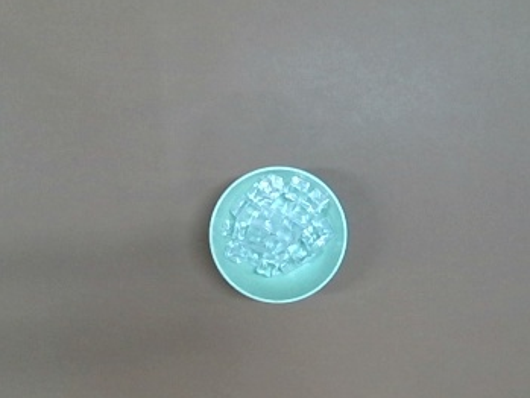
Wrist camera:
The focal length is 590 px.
depth reading for the pale green bowl (m): 0.60
width across the pale green bowl (m): 0.14
